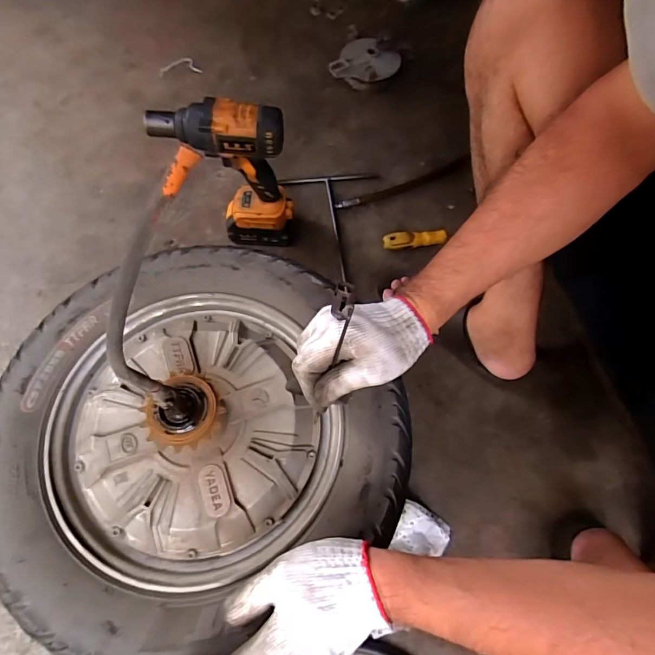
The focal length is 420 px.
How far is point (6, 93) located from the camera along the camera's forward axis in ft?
2.902

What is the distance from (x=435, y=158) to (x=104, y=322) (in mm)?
708

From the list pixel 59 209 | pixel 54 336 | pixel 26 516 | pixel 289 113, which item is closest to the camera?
pixel 26 516

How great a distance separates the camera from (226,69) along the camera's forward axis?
947 mm

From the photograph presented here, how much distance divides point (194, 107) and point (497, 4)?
0.359 metres

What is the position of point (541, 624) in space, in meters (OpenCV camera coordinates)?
(0.127, 0.177, 0.252)

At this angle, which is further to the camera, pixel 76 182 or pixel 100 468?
pixel 76 182

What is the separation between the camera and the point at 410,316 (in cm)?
37.3

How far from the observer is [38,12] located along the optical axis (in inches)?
39.48

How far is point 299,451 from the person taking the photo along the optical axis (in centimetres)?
38.8

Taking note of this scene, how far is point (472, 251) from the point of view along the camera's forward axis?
1.198 ft

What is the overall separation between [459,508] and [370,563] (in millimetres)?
329

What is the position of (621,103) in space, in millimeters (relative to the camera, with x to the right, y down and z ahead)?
(220, -167, 315)

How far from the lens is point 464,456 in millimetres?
621

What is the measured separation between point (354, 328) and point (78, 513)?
0.954 ft

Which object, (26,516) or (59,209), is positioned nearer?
(26,516)

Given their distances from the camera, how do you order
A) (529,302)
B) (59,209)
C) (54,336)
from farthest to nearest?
(59,209)
(529,302)
(54,336)

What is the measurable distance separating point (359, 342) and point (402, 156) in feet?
2.109

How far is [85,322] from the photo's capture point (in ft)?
1.382

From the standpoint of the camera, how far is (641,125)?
0.318 m

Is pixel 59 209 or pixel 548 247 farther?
pixel 59 209

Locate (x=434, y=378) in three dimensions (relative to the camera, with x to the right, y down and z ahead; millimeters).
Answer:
(170, 81, 668)

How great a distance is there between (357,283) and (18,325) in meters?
0.547
